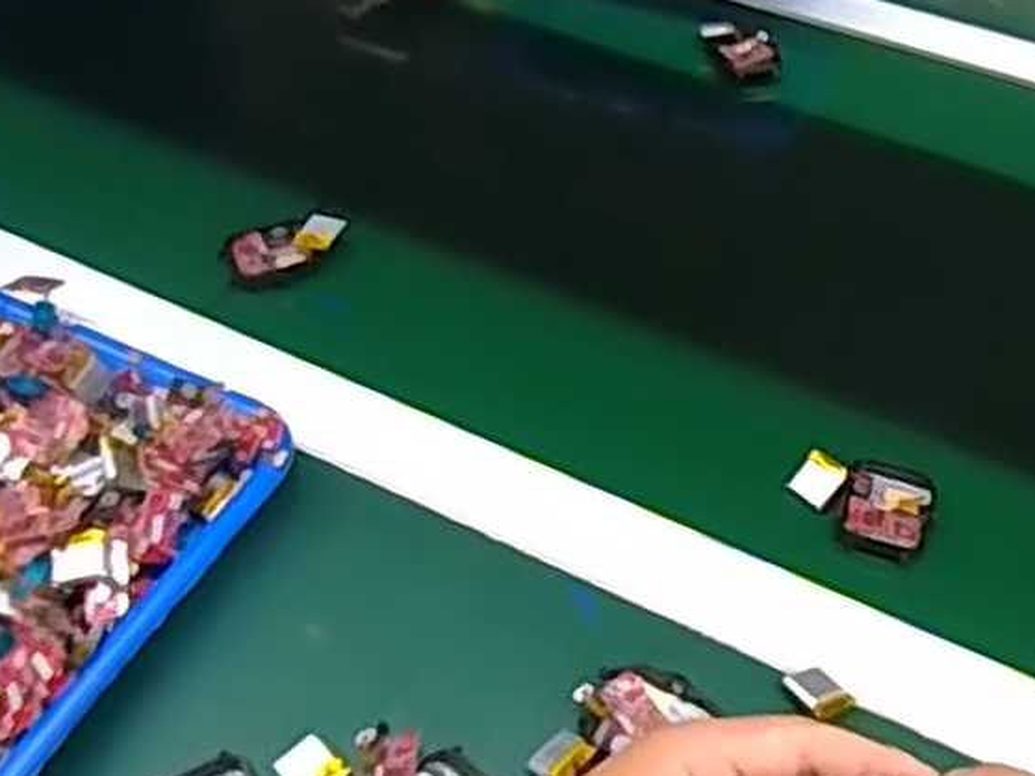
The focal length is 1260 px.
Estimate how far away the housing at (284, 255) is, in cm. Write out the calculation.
Edges: (223, 261), (345, 231)
True size ~ 6.4 cm
Size in the image = sqrt((345 - 223)**2 + (261 - 231)**2) = 126 px
Depth = focal length * true size / size in the image = 1260 * 6.4 / 126 = 64.0 cm
